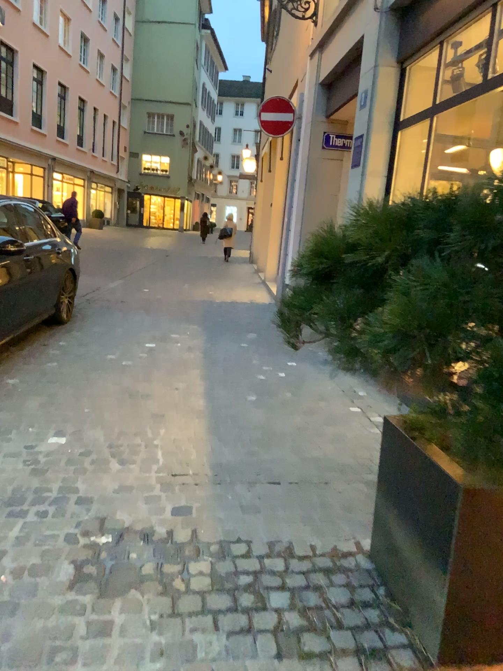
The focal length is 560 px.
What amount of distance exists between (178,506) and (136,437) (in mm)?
842

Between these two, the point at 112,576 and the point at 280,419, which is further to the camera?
the point at 280,419

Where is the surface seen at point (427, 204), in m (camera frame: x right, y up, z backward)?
(0.51, 0.36, -1.60)

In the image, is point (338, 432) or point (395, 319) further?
point (338, 432)

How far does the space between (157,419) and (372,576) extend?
1.86 metres

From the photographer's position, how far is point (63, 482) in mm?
2668

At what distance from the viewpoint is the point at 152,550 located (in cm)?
217

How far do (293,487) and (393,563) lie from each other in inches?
32.0

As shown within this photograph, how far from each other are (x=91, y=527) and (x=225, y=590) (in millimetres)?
662

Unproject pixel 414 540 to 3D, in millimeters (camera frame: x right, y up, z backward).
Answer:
(532, -689, -1809)

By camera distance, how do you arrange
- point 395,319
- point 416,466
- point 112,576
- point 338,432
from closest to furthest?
1. point 395,319
2. point 416,466
3. point 112,576
4. point 338,432

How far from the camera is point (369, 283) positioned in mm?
1669

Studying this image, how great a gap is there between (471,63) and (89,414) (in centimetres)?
349

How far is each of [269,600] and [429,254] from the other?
1291mm

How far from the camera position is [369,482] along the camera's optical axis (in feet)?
9.30

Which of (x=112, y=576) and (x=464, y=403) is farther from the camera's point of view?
(x=112, y=576)

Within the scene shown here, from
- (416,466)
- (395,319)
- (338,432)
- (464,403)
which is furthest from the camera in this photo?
(338,432)

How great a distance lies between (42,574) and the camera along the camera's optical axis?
1.98 metres

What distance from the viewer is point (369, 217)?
5.66ft

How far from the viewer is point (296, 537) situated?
232 cm

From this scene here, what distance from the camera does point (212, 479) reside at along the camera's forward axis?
9.15 ft

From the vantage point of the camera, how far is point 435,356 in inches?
54.7

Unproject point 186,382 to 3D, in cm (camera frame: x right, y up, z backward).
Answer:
(-51, -43, -441)
